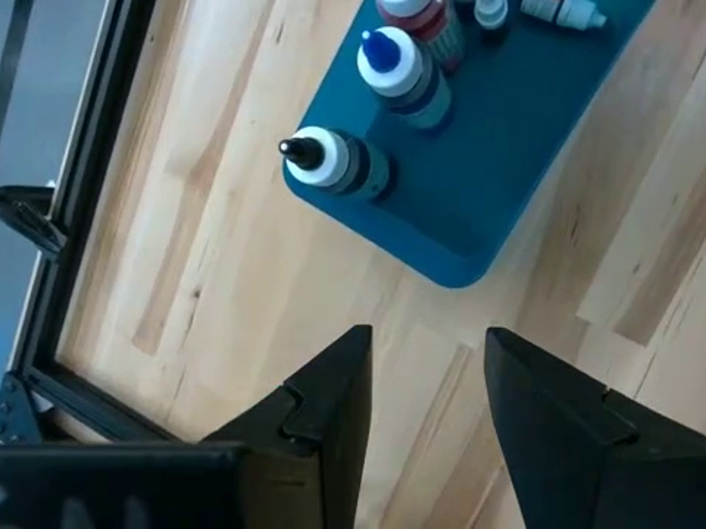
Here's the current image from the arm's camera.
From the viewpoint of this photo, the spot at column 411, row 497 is 32.1 cm away.
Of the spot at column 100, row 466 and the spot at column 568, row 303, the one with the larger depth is the spot at column 568, row 303.
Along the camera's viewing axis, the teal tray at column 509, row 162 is 28.3 cm out.
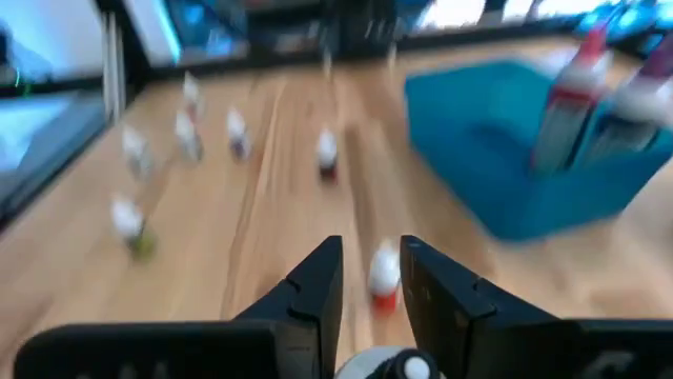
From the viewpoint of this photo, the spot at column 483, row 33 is 57.7 cm away.
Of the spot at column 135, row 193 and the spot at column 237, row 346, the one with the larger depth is the spot at column 135, row 193.
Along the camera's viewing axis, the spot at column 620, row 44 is 47.5 cm out.
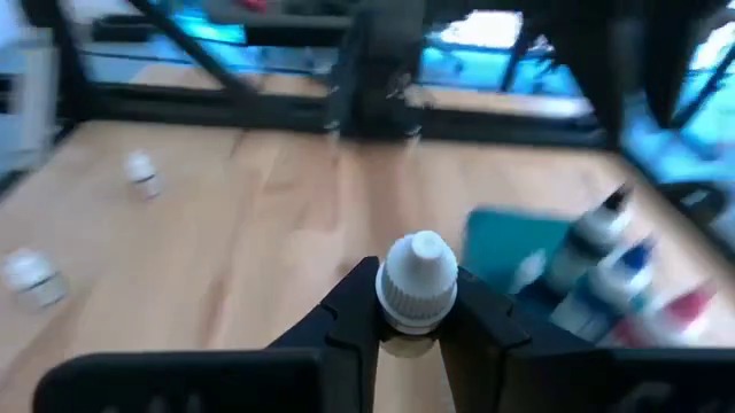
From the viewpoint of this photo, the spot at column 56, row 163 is 38.9 cm away.
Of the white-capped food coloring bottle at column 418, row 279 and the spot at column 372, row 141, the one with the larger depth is the spot at column 372, row 141.
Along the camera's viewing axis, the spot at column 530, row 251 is 33.4 cm out.
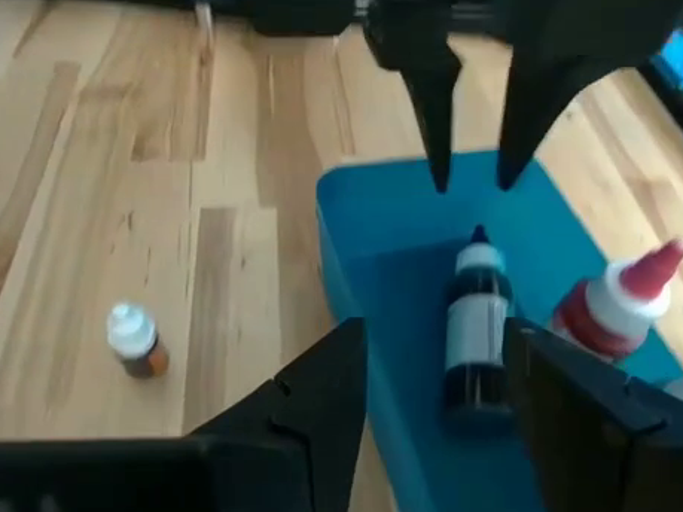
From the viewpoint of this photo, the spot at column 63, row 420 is 22.0 cm away.
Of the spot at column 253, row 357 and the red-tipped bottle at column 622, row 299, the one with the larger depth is the spot at column 253, row 357.
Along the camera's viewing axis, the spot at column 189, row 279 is 26.6 cm out.
